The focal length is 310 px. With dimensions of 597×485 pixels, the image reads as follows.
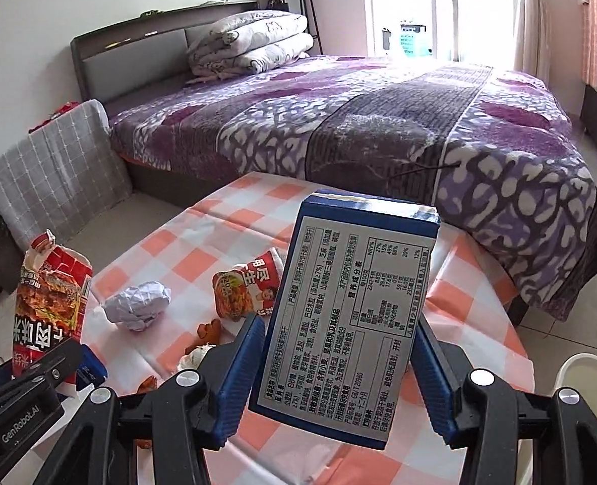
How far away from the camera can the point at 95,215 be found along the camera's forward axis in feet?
4.101

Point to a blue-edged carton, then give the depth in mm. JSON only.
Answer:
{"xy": [347, 325], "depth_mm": 105}

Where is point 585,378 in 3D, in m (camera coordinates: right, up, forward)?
(0.317, -0.158, 0.210)

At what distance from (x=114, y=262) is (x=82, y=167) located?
99.1cm

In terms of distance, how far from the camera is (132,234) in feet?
3.589

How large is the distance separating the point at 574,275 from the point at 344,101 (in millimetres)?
602

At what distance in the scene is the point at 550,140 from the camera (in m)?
0.432

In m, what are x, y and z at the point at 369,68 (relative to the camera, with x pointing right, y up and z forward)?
(0.296, 0.777, 1.207)

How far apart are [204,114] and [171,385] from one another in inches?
36.89

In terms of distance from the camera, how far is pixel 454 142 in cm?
45.1

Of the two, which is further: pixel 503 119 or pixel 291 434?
pixel 503 119

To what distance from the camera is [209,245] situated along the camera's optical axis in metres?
0.476

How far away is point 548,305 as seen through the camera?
1.271 feet

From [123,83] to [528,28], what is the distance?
8.512 feet

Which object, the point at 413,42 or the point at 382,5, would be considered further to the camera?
the point at 413,42

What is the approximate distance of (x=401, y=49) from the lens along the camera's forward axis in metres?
3.361

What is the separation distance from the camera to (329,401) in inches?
3.93

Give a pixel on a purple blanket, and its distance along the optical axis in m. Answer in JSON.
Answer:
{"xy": [387, 129], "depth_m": 0.529}

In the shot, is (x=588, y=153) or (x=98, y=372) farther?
(x=588, y=153)
